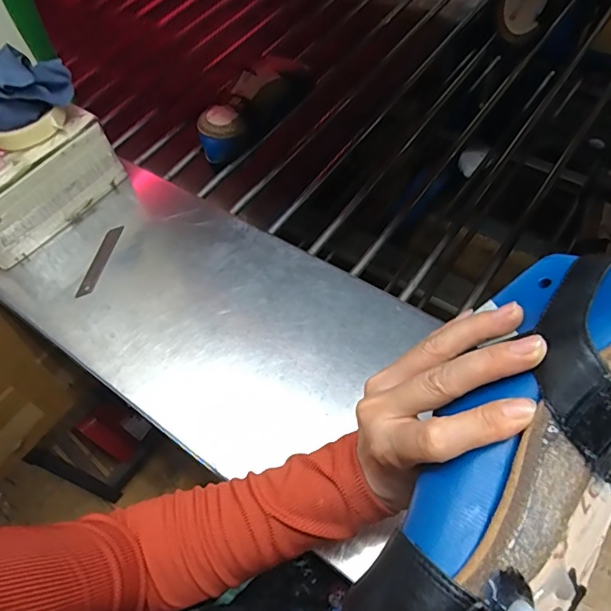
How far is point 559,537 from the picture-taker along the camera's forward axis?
18.9cm

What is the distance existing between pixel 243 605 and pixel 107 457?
1.062 metres

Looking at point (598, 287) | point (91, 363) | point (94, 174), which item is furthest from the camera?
point (94, 174)

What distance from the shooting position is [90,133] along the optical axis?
576 mm

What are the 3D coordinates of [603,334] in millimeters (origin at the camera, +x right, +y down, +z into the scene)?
(122, 12, 198)

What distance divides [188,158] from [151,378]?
1.251 feet

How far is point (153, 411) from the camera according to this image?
467 mm

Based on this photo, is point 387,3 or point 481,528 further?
point 387,3

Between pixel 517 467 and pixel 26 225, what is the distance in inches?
22.48

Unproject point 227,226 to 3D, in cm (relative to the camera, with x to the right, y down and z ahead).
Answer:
(-9.3, -9.3, 57.3)

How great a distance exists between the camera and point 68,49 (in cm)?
94.0

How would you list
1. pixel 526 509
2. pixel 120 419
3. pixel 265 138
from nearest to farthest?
pixel 526 509 → pixel 265 138 → pixel 120 419

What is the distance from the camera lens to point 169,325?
0.504 meters

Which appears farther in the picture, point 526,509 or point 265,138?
point 265,138

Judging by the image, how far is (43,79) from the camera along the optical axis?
1.756ft

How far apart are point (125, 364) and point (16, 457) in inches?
20.20

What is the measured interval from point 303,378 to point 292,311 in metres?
0.077

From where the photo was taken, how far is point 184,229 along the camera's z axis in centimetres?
58.6

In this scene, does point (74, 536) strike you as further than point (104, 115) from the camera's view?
No

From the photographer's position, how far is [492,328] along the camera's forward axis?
238 mm

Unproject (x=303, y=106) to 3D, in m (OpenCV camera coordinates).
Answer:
(-0.003, -0.309, 0.750)

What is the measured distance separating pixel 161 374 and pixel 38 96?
0.340 meters

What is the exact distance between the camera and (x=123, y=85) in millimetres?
812
